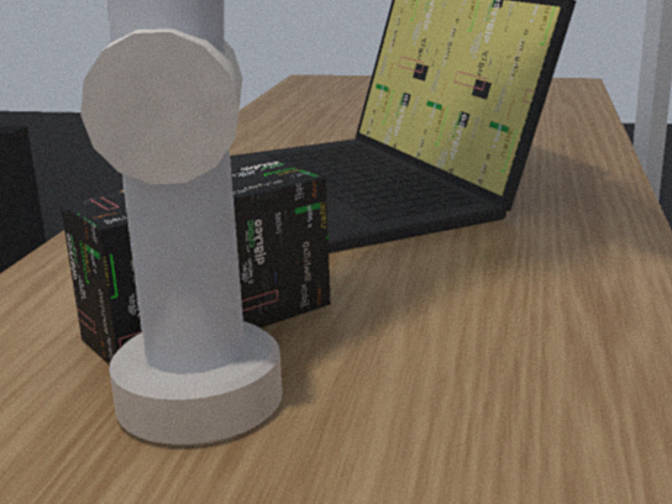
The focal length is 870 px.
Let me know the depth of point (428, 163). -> ~36.0 inches
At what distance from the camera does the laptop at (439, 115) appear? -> ~35.7 inches
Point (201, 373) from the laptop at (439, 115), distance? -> ~20.2 inches
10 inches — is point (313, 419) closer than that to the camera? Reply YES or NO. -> NO
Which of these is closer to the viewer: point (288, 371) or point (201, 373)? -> Point (201, 373)
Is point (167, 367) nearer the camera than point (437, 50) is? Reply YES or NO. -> YES
